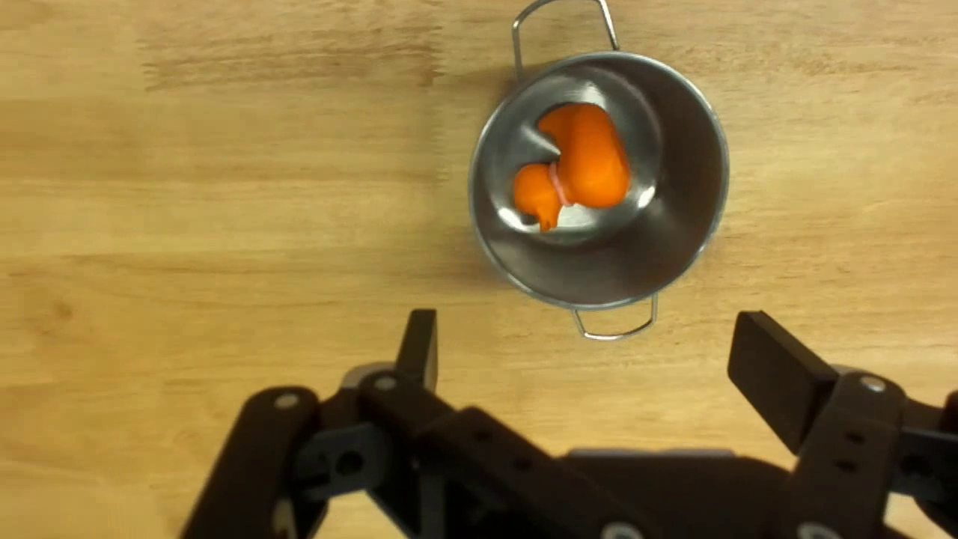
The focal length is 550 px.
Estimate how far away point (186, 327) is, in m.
0.300
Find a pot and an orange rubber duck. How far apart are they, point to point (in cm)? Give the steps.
Pot: pixel (685, 172), depth ≈ 23.3 cm
Orange rubber duck: pixel (595, 160), depth ≈ 23.0 cm
Difference across the image ≈ 3.9 cm
Depth difference = 23.3 - 23.0 = 0.3 cm
Total distance = √(difference across the image² + depth difference²) = √(3.9² + 0.3²) = 3.9 cm
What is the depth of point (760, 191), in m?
0.270
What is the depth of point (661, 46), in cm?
24.4
